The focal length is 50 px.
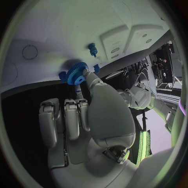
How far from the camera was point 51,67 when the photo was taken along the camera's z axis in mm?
85

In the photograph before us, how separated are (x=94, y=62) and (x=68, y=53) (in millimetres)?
98

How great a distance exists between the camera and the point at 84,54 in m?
0.104

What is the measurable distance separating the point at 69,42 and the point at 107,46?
0.074m

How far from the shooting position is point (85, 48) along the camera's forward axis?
0.282 ft

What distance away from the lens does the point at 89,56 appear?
120 mm

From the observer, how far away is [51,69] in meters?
0.090

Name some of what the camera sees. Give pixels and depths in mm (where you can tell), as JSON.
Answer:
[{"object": "gear", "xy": [75, 74]}, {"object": "blue peg", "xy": [92, 48], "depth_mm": 83}]

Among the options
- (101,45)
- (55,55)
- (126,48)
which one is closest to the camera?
(55,55)

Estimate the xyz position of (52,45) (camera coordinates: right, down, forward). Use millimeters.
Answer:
(-55, -52, 48)

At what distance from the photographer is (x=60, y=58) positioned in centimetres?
7.9

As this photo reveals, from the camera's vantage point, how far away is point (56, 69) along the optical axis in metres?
0.102

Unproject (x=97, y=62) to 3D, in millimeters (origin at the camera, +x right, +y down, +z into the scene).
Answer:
(18, -87, 167)

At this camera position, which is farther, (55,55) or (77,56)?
(77,56)

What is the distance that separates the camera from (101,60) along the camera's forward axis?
0.142 meters

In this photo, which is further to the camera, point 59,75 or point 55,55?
point 59,75

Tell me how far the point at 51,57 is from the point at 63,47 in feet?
0.081

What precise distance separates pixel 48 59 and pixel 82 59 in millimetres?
77
